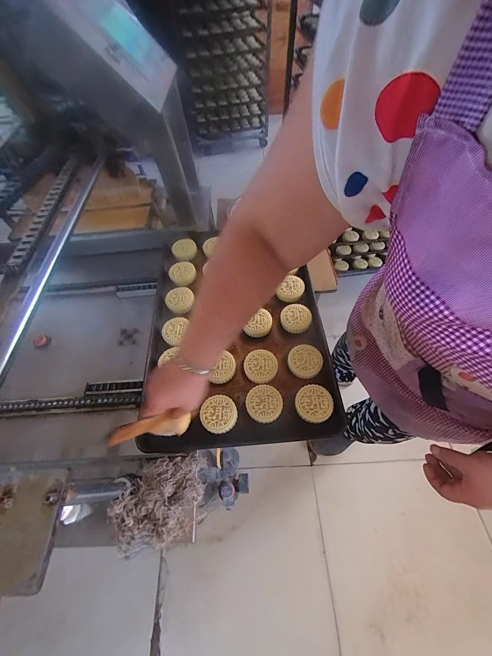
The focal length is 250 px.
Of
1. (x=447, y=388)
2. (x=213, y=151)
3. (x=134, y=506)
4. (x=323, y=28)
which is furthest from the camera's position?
(x=213, y=151)

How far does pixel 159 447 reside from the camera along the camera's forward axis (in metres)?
0.47

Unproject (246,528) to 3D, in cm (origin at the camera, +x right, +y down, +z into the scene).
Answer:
(0.1, 77.7, 97.2)

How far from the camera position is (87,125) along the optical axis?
0.75m

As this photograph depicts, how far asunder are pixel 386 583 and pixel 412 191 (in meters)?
1.25

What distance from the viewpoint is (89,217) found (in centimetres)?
78.9

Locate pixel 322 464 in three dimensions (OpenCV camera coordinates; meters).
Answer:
(0.320, 0.574, 1.053)

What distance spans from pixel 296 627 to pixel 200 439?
35.23 inches

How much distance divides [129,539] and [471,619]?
117.2 cm

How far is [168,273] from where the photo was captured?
69.7 cm

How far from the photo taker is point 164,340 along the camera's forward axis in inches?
23.33

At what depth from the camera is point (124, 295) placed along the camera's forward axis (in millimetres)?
718

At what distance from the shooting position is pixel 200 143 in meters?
2.39

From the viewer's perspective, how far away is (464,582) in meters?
0.86

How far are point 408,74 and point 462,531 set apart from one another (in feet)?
4.56

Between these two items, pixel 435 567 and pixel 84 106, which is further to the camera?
pixel 435 567

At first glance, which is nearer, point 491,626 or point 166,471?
point 166,471

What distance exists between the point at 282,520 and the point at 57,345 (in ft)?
3.30

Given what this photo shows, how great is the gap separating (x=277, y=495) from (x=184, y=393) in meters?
0.90

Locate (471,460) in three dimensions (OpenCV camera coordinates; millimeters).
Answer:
(317, 187, 352)

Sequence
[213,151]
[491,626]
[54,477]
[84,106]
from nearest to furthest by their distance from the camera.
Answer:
1. [54,477]
2. [84,106]
3. [491,626]
4. [213,151]

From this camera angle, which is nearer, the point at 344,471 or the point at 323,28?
the point at 323,28

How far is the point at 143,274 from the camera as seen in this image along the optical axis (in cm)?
86.2
